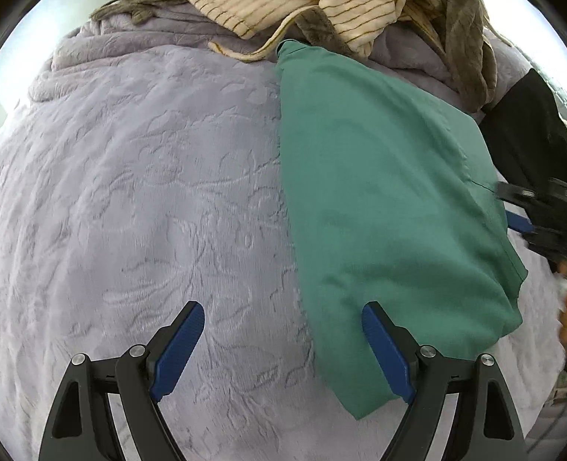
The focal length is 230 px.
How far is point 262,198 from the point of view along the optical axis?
0.609ft

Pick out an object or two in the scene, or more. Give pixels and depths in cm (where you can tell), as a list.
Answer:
- green garment (384,210)
- lilac embossed blanket (149,195): 15.9 cm

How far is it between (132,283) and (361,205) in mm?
165

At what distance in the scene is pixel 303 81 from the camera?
0.19 meters

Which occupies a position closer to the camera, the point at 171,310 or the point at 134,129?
the point at 171,310

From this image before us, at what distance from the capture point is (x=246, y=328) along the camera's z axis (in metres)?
0.14

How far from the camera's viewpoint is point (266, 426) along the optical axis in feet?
0.38

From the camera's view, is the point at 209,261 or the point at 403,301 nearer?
the point at 403,301

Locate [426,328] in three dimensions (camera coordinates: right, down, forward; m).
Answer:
(0.092, 0.061, 0.116)

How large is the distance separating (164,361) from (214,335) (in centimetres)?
7.5

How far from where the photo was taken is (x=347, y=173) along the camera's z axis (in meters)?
0.15

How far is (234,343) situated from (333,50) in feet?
1.22

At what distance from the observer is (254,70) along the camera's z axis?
0.26 meters

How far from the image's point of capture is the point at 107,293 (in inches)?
4.82

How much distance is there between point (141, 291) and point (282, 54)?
1.003ft

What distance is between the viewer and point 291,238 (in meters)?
0.18

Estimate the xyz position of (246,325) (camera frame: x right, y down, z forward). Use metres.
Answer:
(-0.024, 0.064, 0.144)
